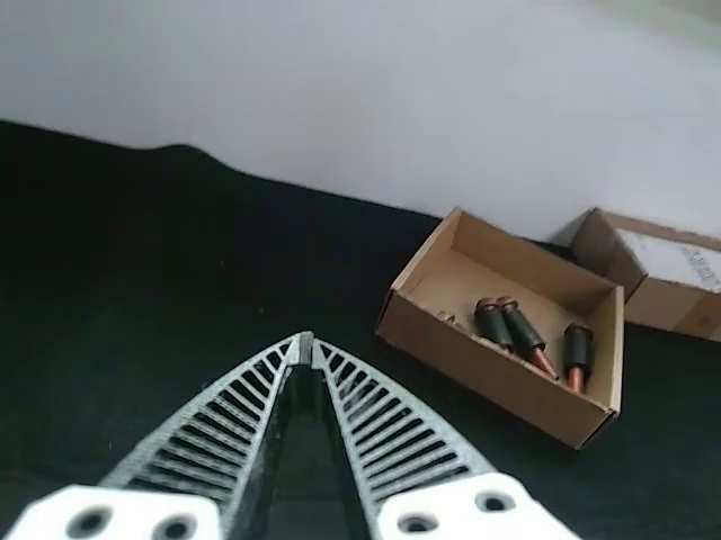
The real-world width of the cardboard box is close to 15.6 cm.
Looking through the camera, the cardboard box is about 33.6 cm away.
